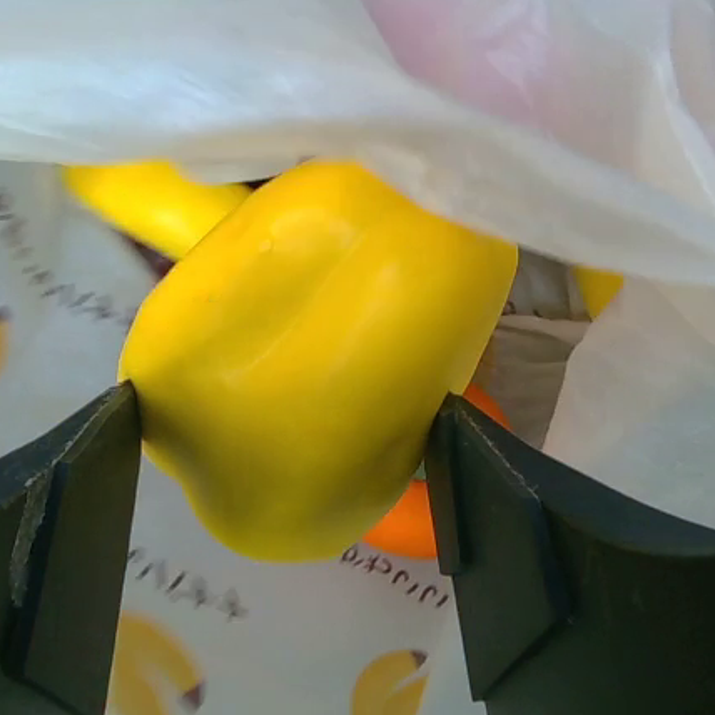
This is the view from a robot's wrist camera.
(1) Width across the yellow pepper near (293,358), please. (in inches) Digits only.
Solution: 2.5
